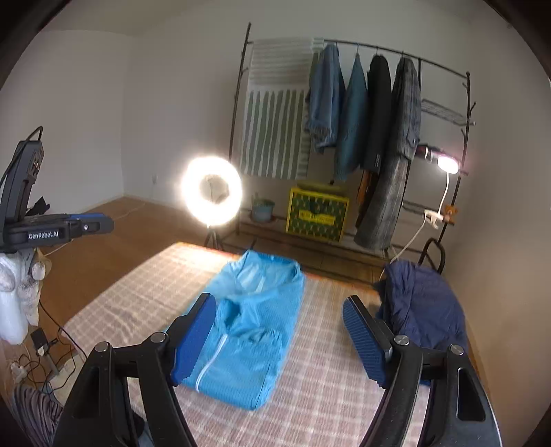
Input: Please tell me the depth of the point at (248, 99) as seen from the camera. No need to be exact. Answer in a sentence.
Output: Seen from the camera, the point at (248, 99) lies at a depth of 107 centimeters.
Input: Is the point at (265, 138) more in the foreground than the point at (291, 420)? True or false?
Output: false
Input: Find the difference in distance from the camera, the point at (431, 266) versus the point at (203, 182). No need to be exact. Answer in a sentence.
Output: The additional distance from the camera to the point at (431, 266), beyond the point at (203, 182), is 25 centimeters.
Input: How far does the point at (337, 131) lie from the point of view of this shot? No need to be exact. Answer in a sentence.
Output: The distance between the camera and the point at (337, 131) comes out to 85 centimeters.
